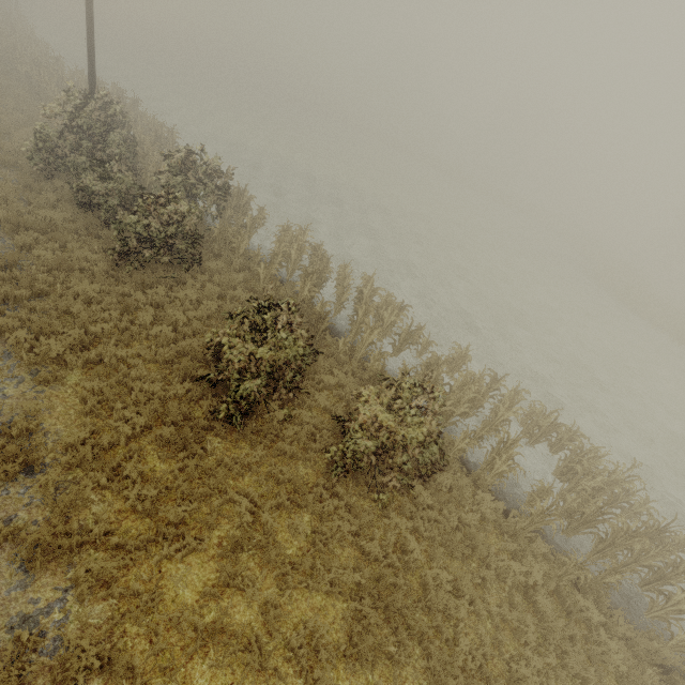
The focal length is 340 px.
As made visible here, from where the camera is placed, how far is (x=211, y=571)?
20.4 feet

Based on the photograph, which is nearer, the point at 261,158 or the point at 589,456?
the point at 589,456

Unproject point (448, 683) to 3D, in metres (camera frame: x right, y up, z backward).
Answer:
(1.75, -5.60, -5.62)

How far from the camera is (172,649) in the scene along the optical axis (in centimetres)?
512

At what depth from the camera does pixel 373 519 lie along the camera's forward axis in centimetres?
798

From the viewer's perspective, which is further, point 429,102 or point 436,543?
point 429,102

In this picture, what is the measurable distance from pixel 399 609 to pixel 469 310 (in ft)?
53.0

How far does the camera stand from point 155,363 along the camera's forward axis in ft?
30.5

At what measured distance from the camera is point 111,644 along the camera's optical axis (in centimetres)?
509

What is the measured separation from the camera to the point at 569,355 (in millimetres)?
19891

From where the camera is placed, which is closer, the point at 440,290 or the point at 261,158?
the point at 440,290

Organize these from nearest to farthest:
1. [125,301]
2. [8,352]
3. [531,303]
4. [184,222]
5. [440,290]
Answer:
1. [8,352]
2. [125,301]
3. [184,222]
4. [440,290]
5. [531,303]

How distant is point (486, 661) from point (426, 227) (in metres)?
29.9

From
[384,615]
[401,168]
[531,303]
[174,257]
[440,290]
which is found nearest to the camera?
[384,615]

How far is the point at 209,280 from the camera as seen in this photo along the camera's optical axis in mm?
12930

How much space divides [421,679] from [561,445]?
8.80m

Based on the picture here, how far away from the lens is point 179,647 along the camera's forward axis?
534 centimetres

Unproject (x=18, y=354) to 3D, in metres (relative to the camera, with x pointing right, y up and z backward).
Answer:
(-7.52, -0.29, -7.96)

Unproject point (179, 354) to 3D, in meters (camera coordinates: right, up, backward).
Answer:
(-4.67, -0.35, -9.79)
